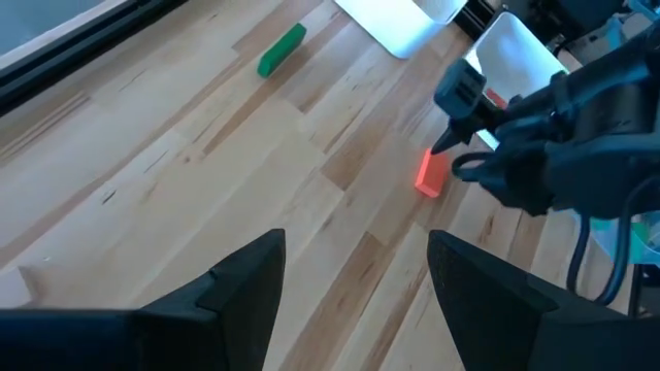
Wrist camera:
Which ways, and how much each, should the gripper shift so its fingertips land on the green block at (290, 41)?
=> Left 0.060 m, up 0.083 m, forward 0.322 m.
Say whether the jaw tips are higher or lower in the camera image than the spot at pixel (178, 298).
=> Higher.
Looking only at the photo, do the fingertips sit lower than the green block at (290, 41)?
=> Yes.
